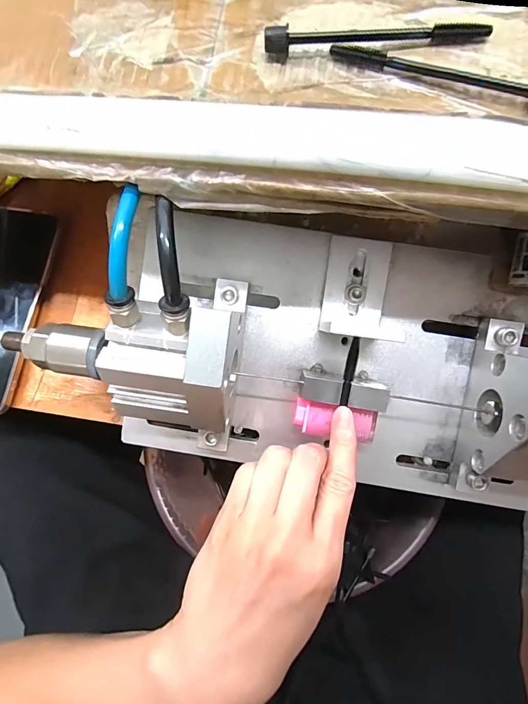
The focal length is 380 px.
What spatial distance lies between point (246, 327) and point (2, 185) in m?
0.261

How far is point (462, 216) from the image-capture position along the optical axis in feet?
0.540

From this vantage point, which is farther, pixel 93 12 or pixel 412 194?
pixel 93 12

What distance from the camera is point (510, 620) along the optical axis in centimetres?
38.7

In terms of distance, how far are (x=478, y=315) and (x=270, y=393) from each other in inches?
5.53

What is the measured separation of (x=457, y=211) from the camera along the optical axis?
0.534ft

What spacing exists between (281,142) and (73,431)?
32.4cm

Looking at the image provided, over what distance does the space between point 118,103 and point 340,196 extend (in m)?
0.106

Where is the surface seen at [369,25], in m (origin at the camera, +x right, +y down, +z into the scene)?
(0.050, -0.153, 0.180)

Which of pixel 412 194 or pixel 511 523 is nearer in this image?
pixel 412 194

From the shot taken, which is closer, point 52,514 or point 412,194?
point 412,194

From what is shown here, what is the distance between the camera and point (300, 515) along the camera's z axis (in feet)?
0.588

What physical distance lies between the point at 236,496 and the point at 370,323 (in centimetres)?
13.1

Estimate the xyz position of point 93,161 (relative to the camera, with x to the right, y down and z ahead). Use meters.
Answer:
(-0.078, -0.088, 0.176)

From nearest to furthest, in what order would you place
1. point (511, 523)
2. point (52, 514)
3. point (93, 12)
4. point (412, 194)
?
point (412, 194), point (93, 12), point (52, 514), point (511, 523)

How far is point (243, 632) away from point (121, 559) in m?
0.247

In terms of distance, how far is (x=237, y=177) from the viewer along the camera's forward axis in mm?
167

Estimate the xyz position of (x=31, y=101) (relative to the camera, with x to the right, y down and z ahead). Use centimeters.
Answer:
(-10.5, -11.3, 17.2)

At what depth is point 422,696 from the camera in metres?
0.322

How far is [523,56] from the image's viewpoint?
0.168m

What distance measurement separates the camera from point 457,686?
336mm

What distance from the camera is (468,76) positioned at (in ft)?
0.556

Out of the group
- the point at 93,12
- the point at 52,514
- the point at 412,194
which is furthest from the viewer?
the point at 52,514
